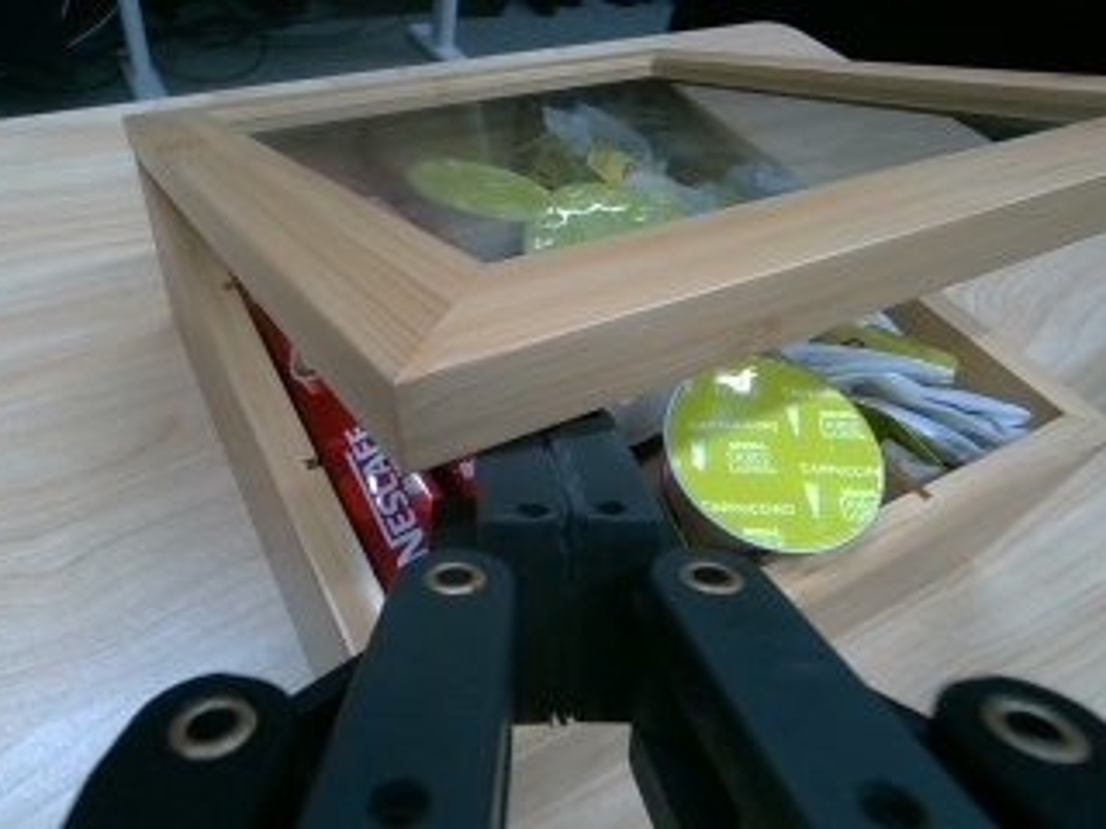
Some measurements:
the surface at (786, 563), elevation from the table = 7.5 cm.
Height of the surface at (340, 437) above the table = 7.4 cm.
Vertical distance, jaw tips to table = 13.0 cm.
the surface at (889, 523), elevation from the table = 7.5 cm.
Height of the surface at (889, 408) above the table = 7.3 cm.
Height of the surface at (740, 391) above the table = 8.9 cm.
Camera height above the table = 22.0 cm.
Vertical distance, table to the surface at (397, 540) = 7.2 cm.
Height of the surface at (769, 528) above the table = 8.2 cm.
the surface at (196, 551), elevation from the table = 0.0 cm.
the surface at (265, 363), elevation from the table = 7.4 cm.
